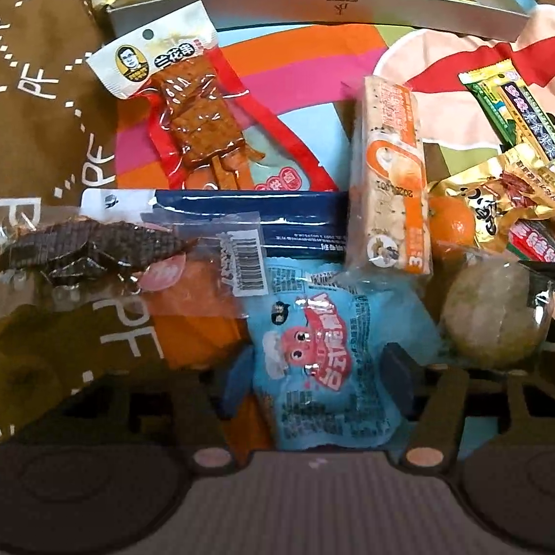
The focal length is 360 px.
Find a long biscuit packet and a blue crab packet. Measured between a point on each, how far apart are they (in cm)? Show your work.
Long biscuit packet: at (387, 175), depth ≈ 16.6 cm
Blue crab packet: at (327, 365), depth ≈ 14.1 cm
Offset across the image ≈ 8.8 cm
Depth offset = 16.6 - 14.1 = 2.5 cm
Distance = √(offset across the image² + depth offset²) = √(8.8² + 2.5²) = 9.1 cm
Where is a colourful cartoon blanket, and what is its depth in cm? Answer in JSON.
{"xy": [296, 48], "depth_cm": 21.7}
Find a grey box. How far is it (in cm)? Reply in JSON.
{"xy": [316, 7], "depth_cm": 21.0}
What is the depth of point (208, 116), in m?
0.18
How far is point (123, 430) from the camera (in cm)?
6.2
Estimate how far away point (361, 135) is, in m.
0.18
